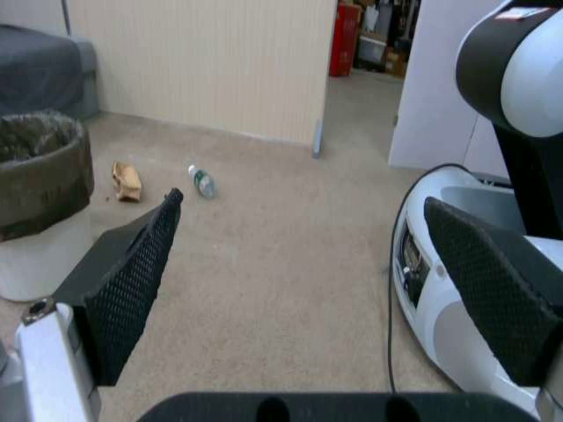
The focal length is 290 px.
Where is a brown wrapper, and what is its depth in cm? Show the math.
Position in the image: (125, 180)
Endpoints: (127, 164), (127, 200)
Size in the image = 200 - 164 = 36 px
Physical size ≈ 12.9 cm
Distance = focal length × physical size / size in the image = 290 × 12.9 / 36 = 103.9 cm
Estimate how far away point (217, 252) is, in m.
0.834
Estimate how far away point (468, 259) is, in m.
0.097
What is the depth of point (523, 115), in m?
0.442
